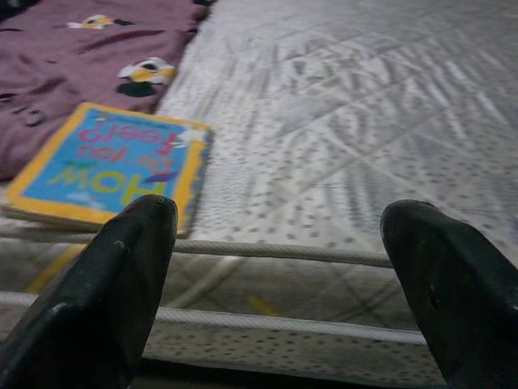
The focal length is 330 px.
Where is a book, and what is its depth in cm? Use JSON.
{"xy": [110, 157], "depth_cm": 35.7}
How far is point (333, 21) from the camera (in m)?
0.78
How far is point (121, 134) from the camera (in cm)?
38.8
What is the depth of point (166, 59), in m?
0.58
